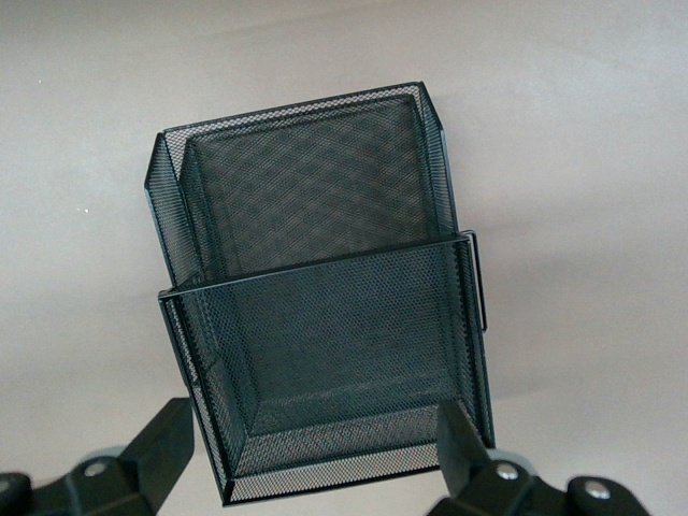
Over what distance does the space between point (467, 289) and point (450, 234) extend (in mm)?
48

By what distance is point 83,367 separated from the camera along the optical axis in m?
0.495

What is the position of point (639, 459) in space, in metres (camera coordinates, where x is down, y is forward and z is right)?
(0.257, 0.530, 0.376)

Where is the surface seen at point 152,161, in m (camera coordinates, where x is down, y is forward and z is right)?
(-0.082, 0.346, -0.163)

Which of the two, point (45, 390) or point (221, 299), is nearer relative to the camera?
point (221, 299)

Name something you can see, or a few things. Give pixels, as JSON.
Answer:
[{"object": "mesh basket", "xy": [323, 323]}]

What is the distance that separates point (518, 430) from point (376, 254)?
0.355 metres

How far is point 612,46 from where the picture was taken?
433 millimetres

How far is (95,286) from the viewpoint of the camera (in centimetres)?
47.6

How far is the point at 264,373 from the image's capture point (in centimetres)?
49.4

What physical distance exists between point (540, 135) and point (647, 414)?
37.6 centimetres

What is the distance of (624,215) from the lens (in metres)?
0.468

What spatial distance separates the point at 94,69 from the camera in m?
0.430

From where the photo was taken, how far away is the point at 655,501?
54.2 centimetres

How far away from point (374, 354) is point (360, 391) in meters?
0.048

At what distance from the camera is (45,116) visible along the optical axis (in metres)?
0.439
